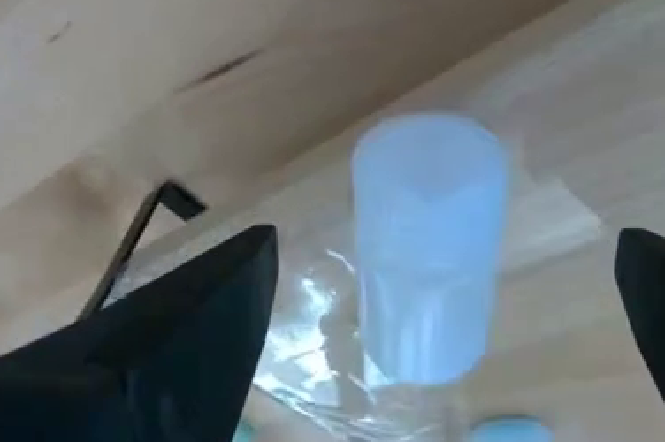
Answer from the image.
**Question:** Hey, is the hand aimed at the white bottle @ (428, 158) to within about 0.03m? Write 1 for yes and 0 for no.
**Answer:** 1

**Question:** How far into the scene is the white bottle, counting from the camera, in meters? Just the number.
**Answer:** 0.118

